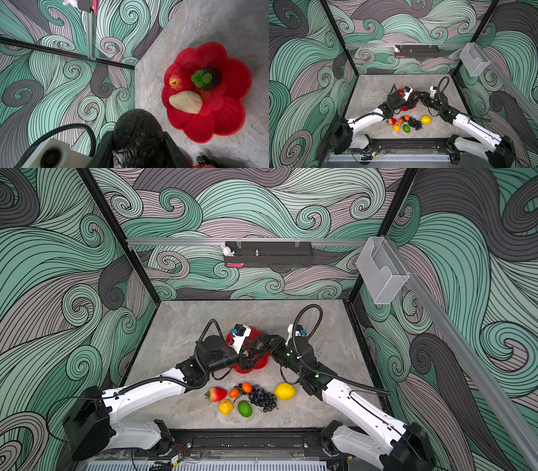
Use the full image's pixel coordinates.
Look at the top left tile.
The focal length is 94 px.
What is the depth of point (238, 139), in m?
0.21
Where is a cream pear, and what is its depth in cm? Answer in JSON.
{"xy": [186, 101], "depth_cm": 27.0}
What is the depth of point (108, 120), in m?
0.71
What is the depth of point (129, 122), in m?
0.08
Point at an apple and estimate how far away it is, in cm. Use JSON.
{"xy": [175, 82], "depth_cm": 31.0}
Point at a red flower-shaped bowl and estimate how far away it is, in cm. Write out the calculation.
Position in the image: (218, 123)
Edges: (180, 130), (234, 58)
Apparent span = sqrt((234 - 180)^2 + (130 - 58)^2) = 90 px
Real span: about 21.8 cm
Depth = focal length * real span / apparent span = 94 * 21.8 / 90 = 22.8 cm
